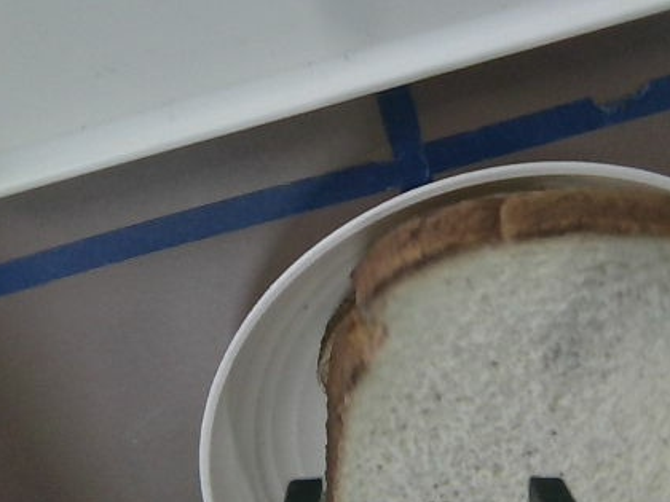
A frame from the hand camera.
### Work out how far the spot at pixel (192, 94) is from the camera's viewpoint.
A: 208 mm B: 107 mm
A

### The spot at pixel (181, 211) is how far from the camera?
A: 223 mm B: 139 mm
A

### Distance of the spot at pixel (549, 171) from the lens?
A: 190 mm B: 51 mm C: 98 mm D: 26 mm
A

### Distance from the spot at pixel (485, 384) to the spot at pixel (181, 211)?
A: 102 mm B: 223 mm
A

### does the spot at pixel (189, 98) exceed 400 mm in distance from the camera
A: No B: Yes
A

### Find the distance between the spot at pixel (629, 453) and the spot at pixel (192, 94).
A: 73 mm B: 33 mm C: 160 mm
C

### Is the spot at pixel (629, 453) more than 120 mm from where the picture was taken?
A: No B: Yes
B

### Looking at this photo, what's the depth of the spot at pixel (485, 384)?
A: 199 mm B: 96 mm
A

